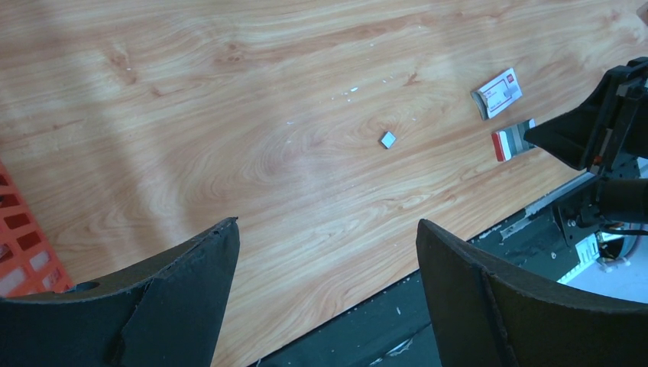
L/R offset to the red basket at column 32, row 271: 0.18 m left
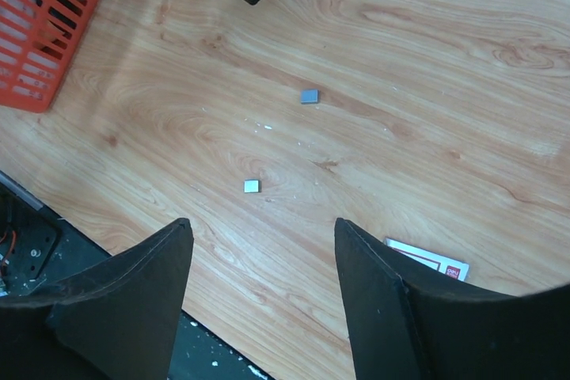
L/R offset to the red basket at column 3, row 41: 0.28 m left
